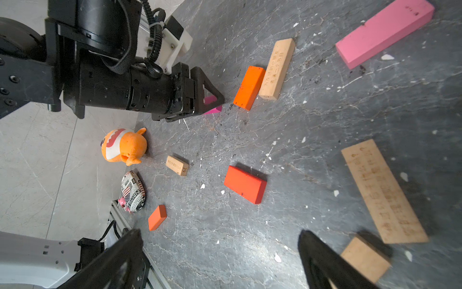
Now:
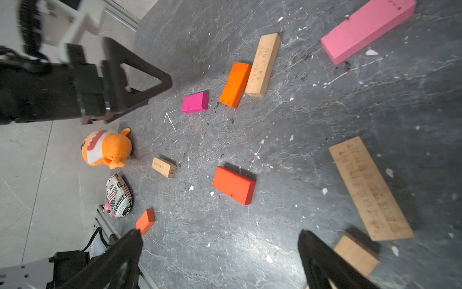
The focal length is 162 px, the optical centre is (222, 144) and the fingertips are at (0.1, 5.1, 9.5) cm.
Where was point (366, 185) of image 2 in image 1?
[379, 187]
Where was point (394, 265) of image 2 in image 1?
[407, 270]
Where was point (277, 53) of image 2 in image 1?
[292, 58]
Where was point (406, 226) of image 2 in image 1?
[420, 230]
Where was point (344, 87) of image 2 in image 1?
[359, 91]
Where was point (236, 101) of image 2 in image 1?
[250, 103]
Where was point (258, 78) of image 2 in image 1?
[272, 81]
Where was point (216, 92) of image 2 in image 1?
[230, 94]
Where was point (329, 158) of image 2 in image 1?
[342, 160]
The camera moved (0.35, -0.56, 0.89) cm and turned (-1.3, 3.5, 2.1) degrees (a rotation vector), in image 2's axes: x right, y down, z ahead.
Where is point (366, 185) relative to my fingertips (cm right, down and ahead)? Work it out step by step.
Match in image 1: (379, 187)
Lens distortion: small
Corrected for the turn = (379, 187) rotated by (1.3, -3.5, -2.1) degrees = (361, 176)
Parallax in y = 176 - 185 = -9 px, too small to triangulate
Estimated depth ≈ 13.3 cm
Right of the camera ≈ 11.9 cm
Down from the camera ≈ 3.1 cm
From the fingertips = (right, down, depth) - fingertips = (11.9, 3.1, 13.3) - (0.1, 5.1, 9.5) = (11.8, -2.0, 3.8) cm
Between the fingers? no
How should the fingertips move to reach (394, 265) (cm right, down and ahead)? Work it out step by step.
Match in image 1: (407, 270)
Lens distortion: small
Corrected for the turn = (407, 270) rotated by (1.3, -3.5, -2.1) degrees = (387, 250)
Parallax in y = 250 - 265 = -15 px
Pixels from centre = 250 - 144 = 106 px
Depth = (focal length × move down - pixels from centre × move ahead) / parallax = (162 × (-0.56) - 106 × 0.89) / (-15) = (-90.72 - 94.34) / (-15) = -185.06 / (-15) = 12.3 cm
Right of the camera ≈ 13.1 cm
Down from the camera ≈ 8.6 cm
From the fingertips = (right, down, depth) - fingertips = (13.1, 8.6, 12.3) - (0.1, 5.1, 9.5) = (13.0, 3.5, 2.8) cm
Between the fingers? no
